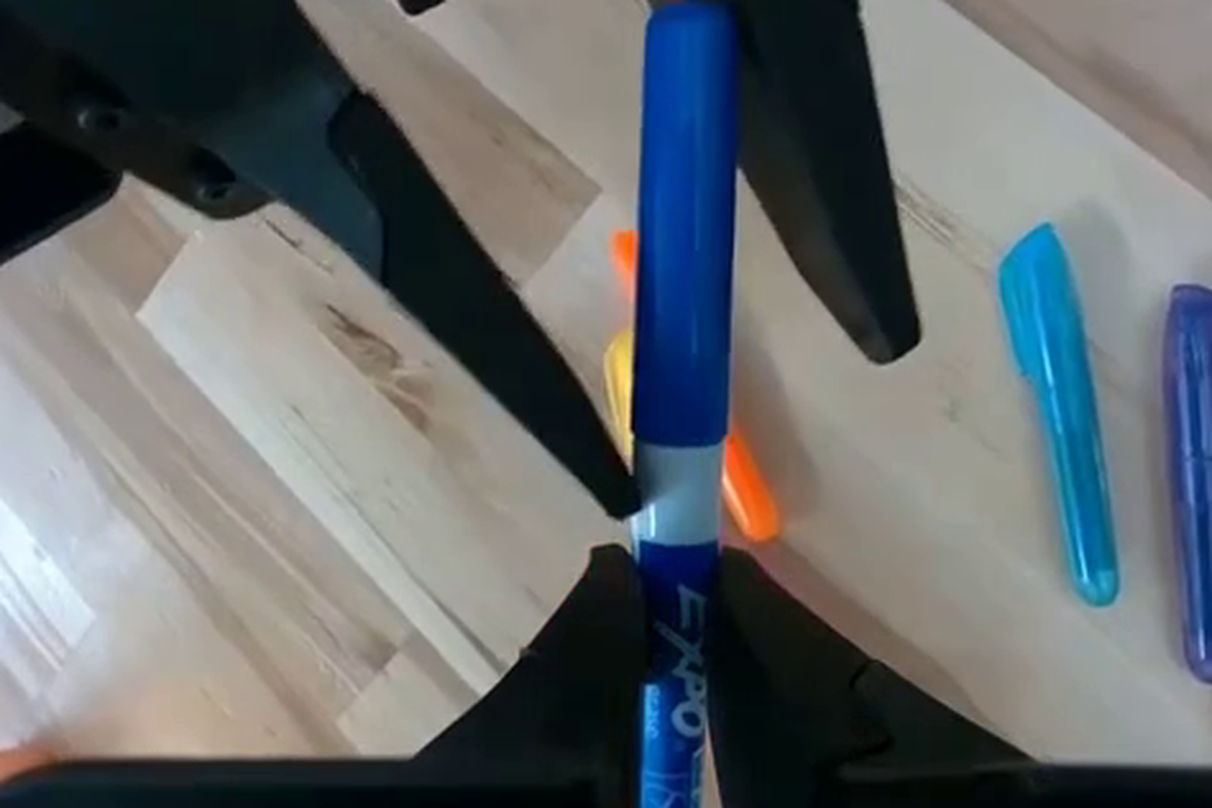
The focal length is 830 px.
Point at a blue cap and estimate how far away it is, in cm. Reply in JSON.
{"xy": [1039, 282], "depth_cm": 19.0}
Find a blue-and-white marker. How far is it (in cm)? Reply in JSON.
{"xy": [691, 60], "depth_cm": 8.8}
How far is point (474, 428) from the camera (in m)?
0.244
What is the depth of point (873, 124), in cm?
8.9
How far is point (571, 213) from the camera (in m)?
0.235
